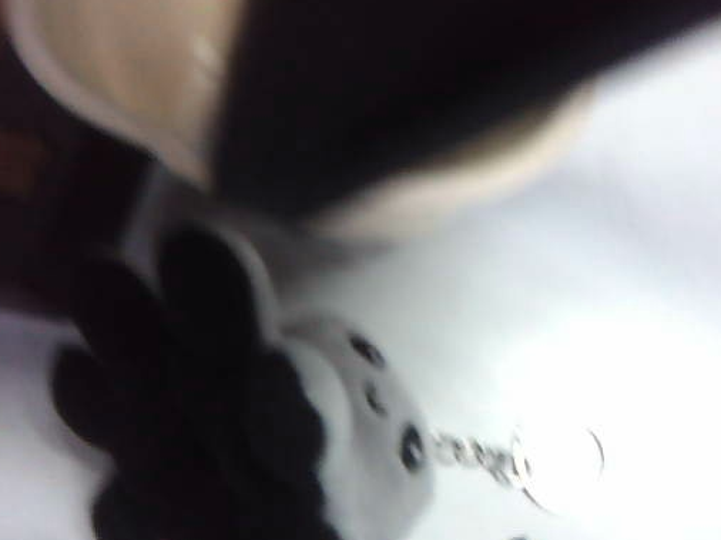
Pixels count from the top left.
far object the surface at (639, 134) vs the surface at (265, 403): The surface at (639, 134).
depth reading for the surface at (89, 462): 158 millimeters.
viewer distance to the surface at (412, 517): 124 millimeters.
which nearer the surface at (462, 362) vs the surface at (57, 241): The surface at (57, 241).
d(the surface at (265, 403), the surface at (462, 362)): 84 millimeters.
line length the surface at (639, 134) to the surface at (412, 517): 136 millimeters.
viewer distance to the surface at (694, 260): 182 millimeters.
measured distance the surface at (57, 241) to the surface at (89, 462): 54 millimeters.
